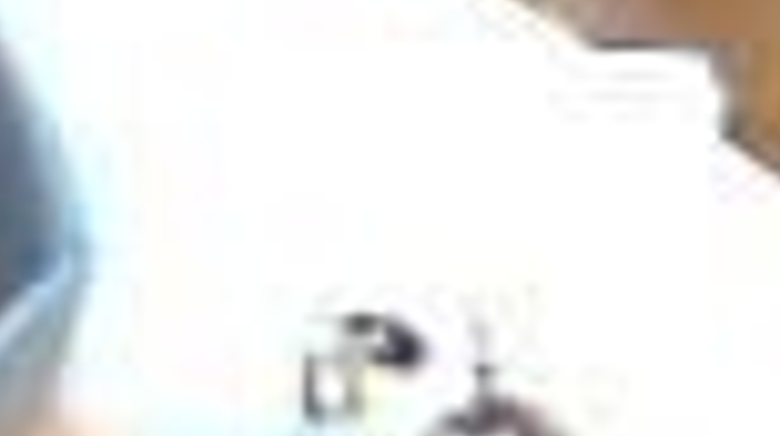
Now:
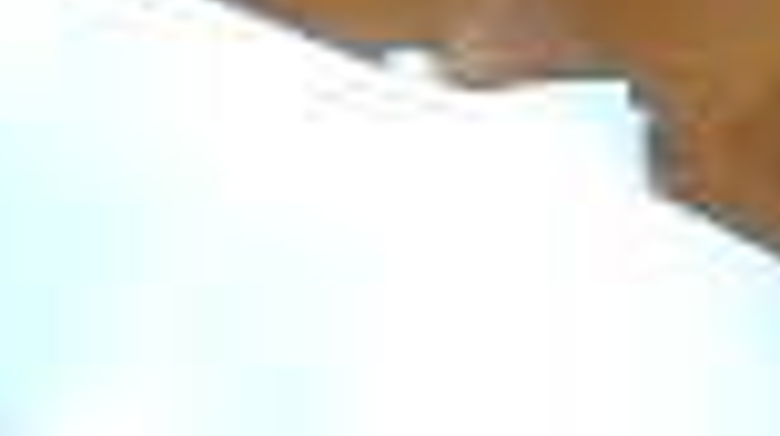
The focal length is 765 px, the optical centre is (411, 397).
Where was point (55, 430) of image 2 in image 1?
[155, 304]
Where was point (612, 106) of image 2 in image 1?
[697, 81]
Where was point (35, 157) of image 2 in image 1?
[159, 25]
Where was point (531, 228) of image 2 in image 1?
[636, 175]
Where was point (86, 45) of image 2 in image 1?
out of view
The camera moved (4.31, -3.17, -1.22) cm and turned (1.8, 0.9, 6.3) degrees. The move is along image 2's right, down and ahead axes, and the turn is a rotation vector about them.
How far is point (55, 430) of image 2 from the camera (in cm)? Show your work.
Same point in image 1: (155, 304)
Lens distortion: too large to triangulate
Depth ≈ 31.9 cm
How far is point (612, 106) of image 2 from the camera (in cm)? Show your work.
Same point in image 1: (697, 81)
Lens distortion: too large to triangulate
Depth ≈ 91.0 cm
